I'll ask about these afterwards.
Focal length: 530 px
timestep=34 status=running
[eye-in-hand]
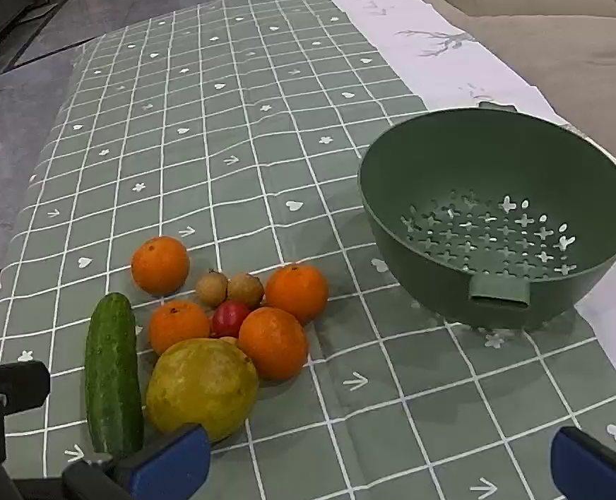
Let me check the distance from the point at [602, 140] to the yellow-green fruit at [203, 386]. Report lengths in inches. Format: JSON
{"estimate_in": 18.9}
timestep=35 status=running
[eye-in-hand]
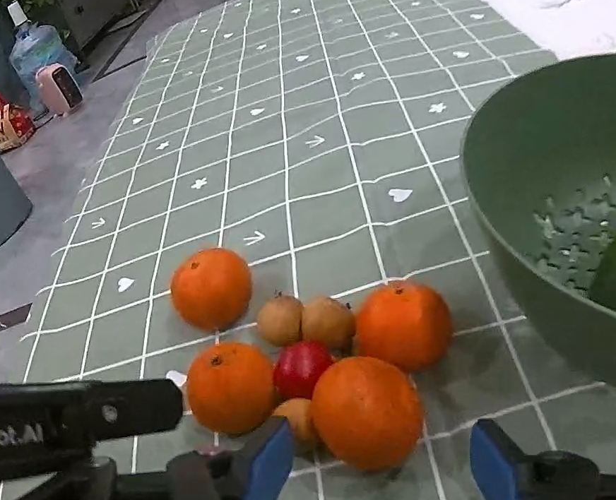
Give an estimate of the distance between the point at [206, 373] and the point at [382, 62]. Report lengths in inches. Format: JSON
{"estimate_in": 14.2}
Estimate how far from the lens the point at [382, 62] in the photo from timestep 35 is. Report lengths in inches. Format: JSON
{"estimate_in": 18.9}
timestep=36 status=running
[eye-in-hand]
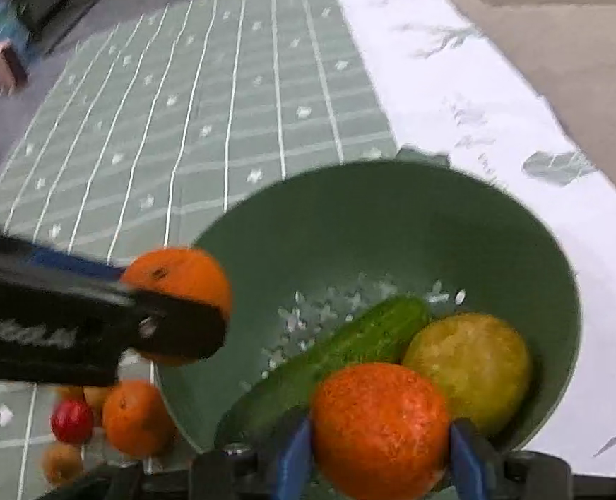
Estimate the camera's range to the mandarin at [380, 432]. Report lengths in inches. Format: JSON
{"estimate_in": 4.5}
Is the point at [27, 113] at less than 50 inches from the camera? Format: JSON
{"estimate": false}
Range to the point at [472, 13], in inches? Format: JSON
{"estimate_in": 25.8}
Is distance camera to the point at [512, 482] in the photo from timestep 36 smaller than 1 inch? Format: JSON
{"estimate": false}
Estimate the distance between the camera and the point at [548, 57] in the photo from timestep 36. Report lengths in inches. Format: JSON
{"estimate_in": 20.8}
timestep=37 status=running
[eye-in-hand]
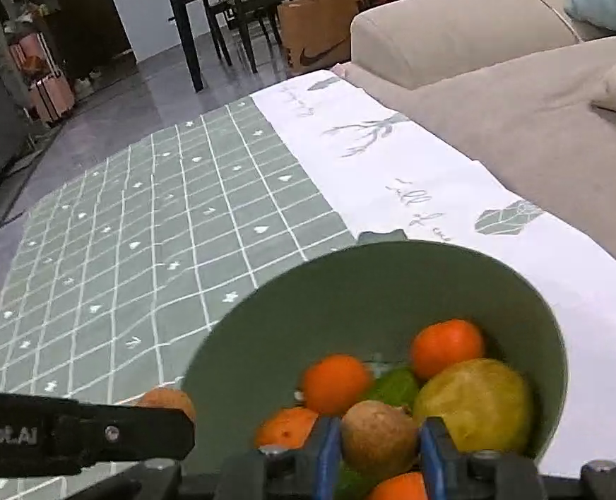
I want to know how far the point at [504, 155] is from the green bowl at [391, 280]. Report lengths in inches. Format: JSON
{"estimate_in": 11.0}
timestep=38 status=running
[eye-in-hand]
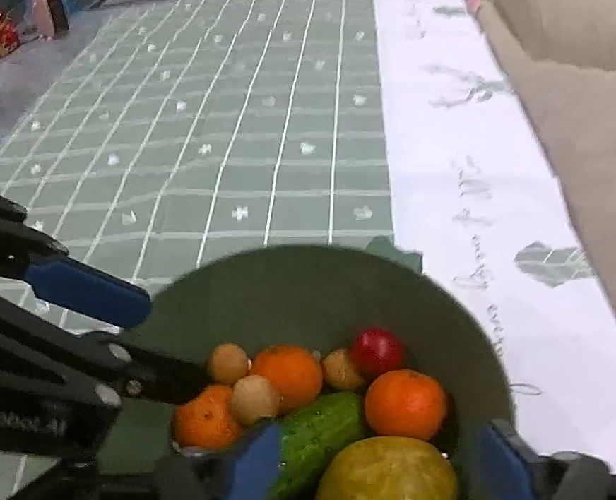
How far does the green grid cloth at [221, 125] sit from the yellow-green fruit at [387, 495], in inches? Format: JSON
{"estimate_in": 16.4}
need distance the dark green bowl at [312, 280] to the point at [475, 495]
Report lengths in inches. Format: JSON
{"estimate_in": 5.6}
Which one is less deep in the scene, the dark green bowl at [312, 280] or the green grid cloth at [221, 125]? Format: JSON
{"estimate": "dark green bowl"}
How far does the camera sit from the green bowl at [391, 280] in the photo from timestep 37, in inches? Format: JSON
{"estimate_in": 12.5}
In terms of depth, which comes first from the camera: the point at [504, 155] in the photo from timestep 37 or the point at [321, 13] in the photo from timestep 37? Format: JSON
{"estimate": "point at [504, 155] in the photo from timestep 37"}
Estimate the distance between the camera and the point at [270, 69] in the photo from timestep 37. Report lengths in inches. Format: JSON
{"estimate_in": 113.1}
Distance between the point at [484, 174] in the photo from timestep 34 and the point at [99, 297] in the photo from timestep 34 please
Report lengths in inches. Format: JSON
{"estimate_in": 13.1}
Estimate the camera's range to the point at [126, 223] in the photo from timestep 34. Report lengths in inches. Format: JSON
{"estimate_in": 18.9}
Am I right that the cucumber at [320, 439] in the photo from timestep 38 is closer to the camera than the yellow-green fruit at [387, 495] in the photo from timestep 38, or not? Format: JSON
{"estimate": false}
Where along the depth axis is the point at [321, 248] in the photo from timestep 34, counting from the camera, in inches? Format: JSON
{"estimate_in": 16.6}
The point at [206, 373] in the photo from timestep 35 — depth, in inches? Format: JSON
{"estimate_in": 9.0}
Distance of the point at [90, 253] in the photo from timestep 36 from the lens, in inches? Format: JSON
{"estimate_in": 16.4}
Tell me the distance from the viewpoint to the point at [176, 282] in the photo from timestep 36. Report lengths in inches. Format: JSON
{"estimate_in": 6.7}
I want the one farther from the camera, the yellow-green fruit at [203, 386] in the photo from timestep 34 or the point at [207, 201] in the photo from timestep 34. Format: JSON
{"estimate": "point at [207, 201] in the photo from timestep 34"}
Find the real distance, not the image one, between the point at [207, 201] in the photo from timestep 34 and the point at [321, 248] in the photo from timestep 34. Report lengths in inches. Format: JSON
{"estimate_in": 5.1}
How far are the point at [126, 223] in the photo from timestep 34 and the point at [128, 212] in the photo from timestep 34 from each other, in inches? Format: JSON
{"estimate_in": 0.7}
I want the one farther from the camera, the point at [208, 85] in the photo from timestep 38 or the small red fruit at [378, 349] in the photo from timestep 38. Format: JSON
{"estimate": "point at [208, 85] in the photo from timestep 38"}
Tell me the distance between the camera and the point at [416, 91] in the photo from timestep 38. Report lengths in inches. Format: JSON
{"estimate_in": 22.2}
